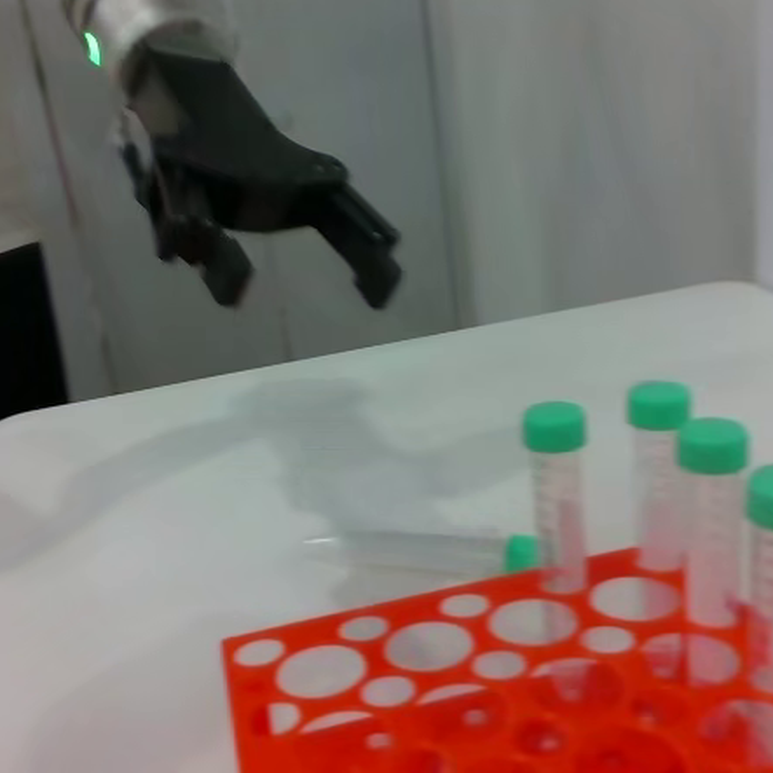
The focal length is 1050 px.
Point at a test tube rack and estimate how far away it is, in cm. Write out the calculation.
Location: (437, 681)
Edge pixels: (224, 661), (745, 661)
Span in the image = 745 - 224 = 521 px
Real span ≈ 17.1 cm
Depth = focal length · real span / span in the image = 1050 · 17.1 / 521 = 34.5 cm
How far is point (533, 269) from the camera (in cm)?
159.2
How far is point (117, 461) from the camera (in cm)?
69.1
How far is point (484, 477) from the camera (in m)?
0.61
